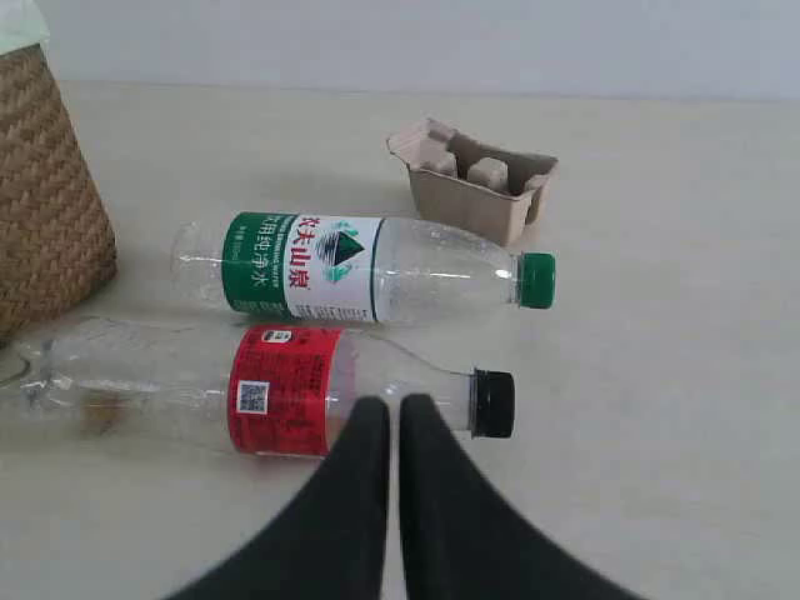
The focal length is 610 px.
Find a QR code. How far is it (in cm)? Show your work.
Pixel: (253, 398)
Opposite edges: (251, 412), (253, 380)
Span in pixels = √((253 - 251)² + (412 - 380)²) = 32 px
Actual span ≈ 1.5 cm
Distance = focal length × actual span / span in pixels = 610 × 1.5 / 32 = 28.6 cm
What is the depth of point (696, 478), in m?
0.29
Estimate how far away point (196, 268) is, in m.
0.38
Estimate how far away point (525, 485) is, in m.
0.29
